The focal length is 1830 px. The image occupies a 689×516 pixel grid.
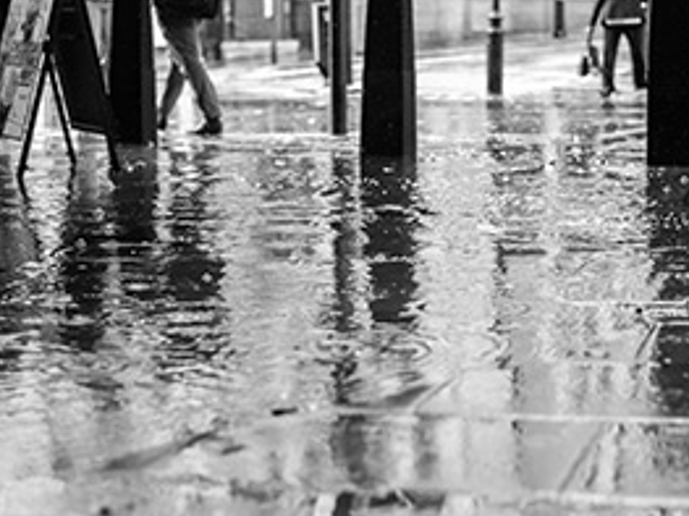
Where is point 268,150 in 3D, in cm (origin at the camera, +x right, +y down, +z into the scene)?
(-51, -72, 1224)

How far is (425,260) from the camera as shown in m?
6.52

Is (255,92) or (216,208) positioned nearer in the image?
(216,208)

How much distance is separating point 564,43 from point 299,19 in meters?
6.80

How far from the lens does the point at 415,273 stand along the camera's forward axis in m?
6.19

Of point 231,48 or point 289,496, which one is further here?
point 231,48

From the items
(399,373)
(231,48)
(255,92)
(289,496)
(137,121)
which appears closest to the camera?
(289,496)

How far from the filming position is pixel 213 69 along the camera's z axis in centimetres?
3369

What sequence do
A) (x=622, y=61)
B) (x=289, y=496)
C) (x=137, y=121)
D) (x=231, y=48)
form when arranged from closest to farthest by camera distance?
(x=289, y=496) → (x=137, y=121) → (x=622, y=61) → (x=231, y=48)

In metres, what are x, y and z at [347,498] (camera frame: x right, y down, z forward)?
(0.00, 0.44, 3.31)

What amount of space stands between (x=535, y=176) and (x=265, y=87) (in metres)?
14.8

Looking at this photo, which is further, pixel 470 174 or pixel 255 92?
pixel 255 92

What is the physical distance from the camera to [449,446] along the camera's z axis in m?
3.71

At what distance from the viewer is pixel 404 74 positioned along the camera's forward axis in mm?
11472

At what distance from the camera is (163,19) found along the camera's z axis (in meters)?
14.7

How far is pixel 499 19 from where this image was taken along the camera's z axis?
22.9 meters

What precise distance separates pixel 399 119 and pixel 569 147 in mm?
1326

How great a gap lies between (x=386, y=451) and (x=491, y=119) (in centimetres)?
1228

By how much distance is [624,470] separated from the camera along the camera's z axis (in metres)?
3.49

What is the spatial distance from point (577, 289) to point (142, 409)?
2.06 metres

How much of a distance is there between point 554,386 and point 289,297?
1566 mm

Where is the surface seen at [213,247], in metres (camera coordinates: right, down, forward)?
(-0.50, -0.04, 6.99)

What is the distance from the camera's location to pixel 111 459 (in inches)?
144
